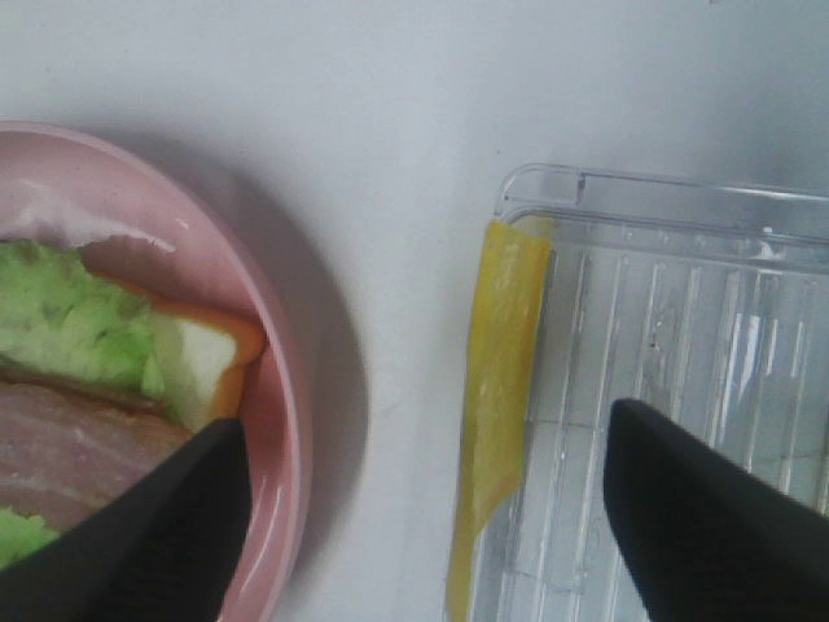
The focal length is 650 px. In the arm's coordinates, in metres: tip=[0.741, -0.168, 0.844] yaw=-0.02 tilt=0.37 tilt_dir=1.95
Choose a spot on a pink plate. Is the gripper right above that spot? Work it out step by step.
Pink plate: pixel (73, 191)
Spot straight below the gripper: (452, 376)
Offset right in the image ~ -0.129 m
Offset up in the image ~ 0.061 m
Image right, in the arm's axes = (cos(yaw), sin(yaw)) = (cos(-0.02), sin(-0.02)) = (1.000, -0.020)
Image up, in the arm's axes = (-sin(yaw), cos(yaw)) = (0.020, 1.000)
Move = offset right * image right + offset up * image up = -0.129 * (1.000, -0.020) + 0.061 * (0.020, 1.000) = (-0.128, 0.064) m
New position = tip + move = (0.741, -0.168) + (-0.128, 0.064) = (0.613, -0.104) m
Distance to move = sqrt((-0.128)**2 + 0.064**2) = 0.143 m
Lined up (within 0.02 m)? 0.143 >= 0.02, so no
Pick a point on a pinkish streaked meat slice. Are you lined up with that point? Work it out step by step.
Pinkish streaked meat slice: pixel (73, 452)
Spot straight below the gripper: (452, 376)
Offset right in the image ~ -0.115 m
Offset up in the image ~ -0.022 m
Image right, in the arm's axes = (cos(yaw), sin(yaw)) = (cos(-0.02), sin(-0.02)) = (1.000, -0.020)
Image up, in the arm's axes = (-sin(yaw), cos(yaw)) = (0.020, 1.000)
Move = offset right * image right + offset up * image up = -0.115 * (1.000, -0.020) + (-0.022) * (0.020, 1.000) = (-0.115, -0.020) m
New position = tip + move = (0.741, -0.168) + (-0.115, -0.020) = (0.626, -0.188) m
Distance to move = sqrt((-0.115)**2 + (-0.020)**2) = 0.117 m
Lined up (within 0.02 m)? 0.117 >= 0.02, so no
